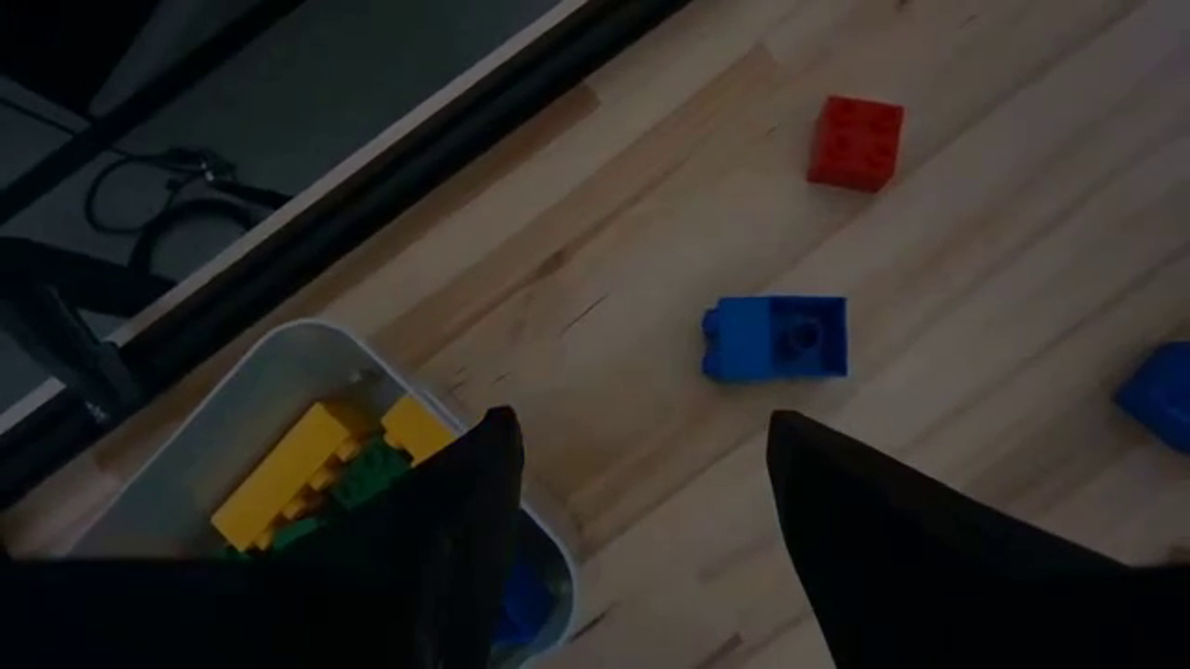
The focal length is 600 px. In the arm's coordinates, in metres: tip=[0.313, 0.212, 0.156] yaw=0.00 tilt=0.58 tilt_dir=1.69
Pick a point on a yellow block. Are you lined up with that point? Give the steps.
Yellow block: at (294, 472)
Where the gripper would land: (652, 465)
Gap right in the image ≈ -0.141 m
Gap up in the image ≈ -0.004 m
Image right, in the arm's axes = (cos(yaw), sin(yaw)) = (cos(0.00), sin(0.00)) = (1.000, 0.000)
Image up, in the arm's axes = (-sin(yaw), cos(yaw)) = (0.000, 1.000)
Move = gap right * image right + gap up * image up = -0.141 * (1.000, 0.000) + (-0.004) * (0.000, 1.000) = (-0.141, -0.004) m
Goal = tip + move = (0.313, 0.212) + (-0.141, -0.004) = (0.172, 0.208) m
Length of the move = sqrt((-0.141)^2 + (-0.004)^2) = 0.141 m
Lined up (within 0.02 m)? 0.141 >= 0.02, so no
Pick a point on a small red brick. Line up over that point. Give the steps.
Small red brick: at (858, 142)
Where the gripper would land: (652, 465)
Gap right in the image ≈ 0.089 m
Gap up in the image ≈ 0.132 m
Image right, in the arm's axes = (cos(yaw), sin(yaw)) = (cos(0.00), sin(0.00)) = (1.000, 0.000)
Image up, in the arm's axes = (-sin(yaw), cos(yaw)) = (0.000, 1.000)
Move = gap right * image right + gap up * image up = 0.089 * (1.000, 0.000) + 0.132 * (0.000, 1.000) = (0.089, 0.132) m
Goal = tip + move = (0.313, 0.212) + (0.089, 0.132) = (0.402, 0.344) m
Length of the move = sqrt(0.089^2 + 0.132^2) = 0.159 m
Lined up already (within 0.02 m)? 0.159 >= 0.02, so no
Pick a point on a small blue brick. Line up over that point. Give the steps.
Small blue brick: at (1155, 393)
Where the gripper would land: (652, 465)
Gap right in the image ≈ 0.193 m
Gap up in the image ≈ 0.026 m
Image right, in the arm's axes = (cos(yaw), sin(yaw)) = (cos(0.00), sin(0.00)) = (1.000, 0.000)
Image up, in the arm's axes = (-sin(yaw), cos(yaw)) = (0.000, 1.000)
Move = gap right * image right + gap up * image up = 0.193 * (1.000, 0.000) + 0.026 * (0.000, 1.000) = (0.193, 0.026) m
Goal = tip + move = (0.313, 0.212) + (0.193, 0.026) = (0.506, 0.238) m
Length of the move = sqrt(0.193^2 + 0.026^2) = 0.195 m
Lined up already (within 0.02 m)? 0.195 >= 0.02, so no
